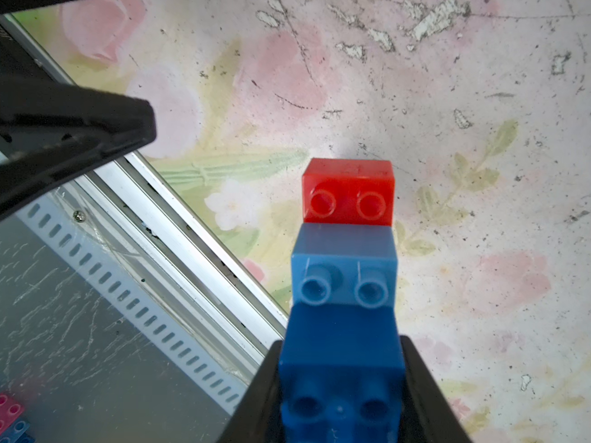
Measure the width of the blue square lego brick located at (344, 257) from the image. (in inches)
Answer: 1.2
